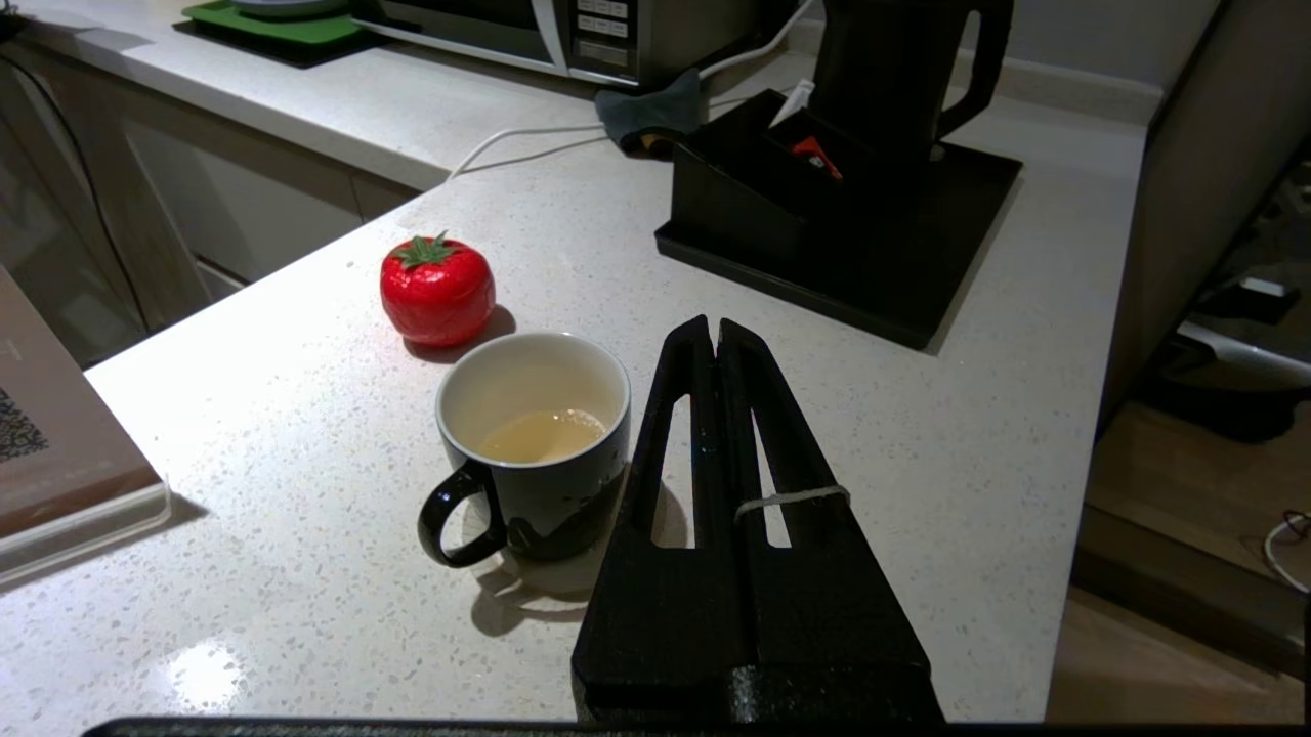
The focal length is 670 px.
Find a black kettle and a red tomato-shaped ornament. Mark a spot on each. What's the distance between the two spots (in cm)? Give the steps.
Black kettle: at (889, 37), depth ~ 56.0 cm
Red tomato-shaped ornament: at (438, 288), depth ~ 43.8 cm
Gap in the image plane ~ 41.1 cm
Depth gap = 56.0 - 43.8 = 12.2 cm
Distance = sqrt(gap in the image plane**2 + depth gap**2) = sqrt(41.1**2 + 12.2**2) = 42.9 cm
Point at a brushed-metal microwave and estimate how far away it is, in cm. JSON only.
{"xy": [611, 42], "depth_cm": 74.5}
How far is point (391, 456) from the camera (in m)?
0.404
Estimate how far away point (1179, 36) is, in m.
0.781
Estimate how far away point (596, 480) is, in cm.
31.2
